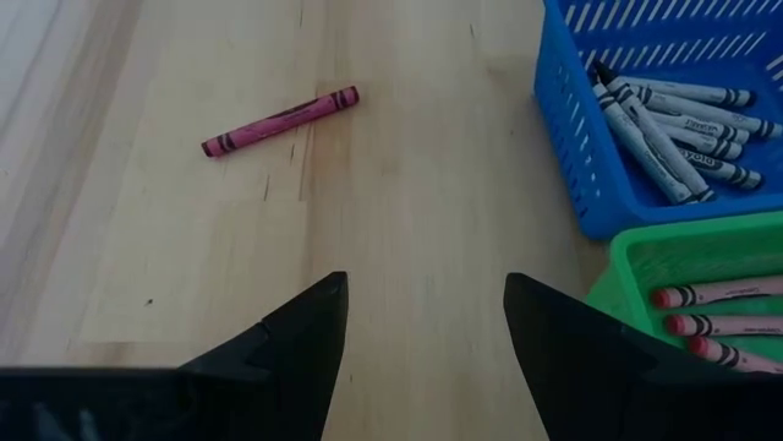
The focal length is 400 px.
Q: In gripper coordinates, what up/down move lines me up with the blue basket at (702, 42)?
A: 7.4 cm up
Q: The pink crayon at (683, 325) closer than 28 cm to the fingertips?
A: yep
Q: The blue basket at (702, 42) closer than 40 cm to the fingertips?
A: yep
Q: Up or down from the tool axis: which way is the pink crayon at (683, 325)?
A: down
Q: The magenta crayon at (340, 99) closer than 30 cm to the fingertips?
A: yep
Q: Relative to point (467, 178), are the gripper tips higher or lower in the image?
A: lower
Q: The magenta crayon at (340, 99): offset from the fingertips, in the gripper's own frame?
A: 3.8 cm left, 4.6 cm up, 11.8 cm forward
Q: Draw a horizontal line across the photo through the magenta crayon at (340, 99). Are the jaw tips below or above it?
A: below
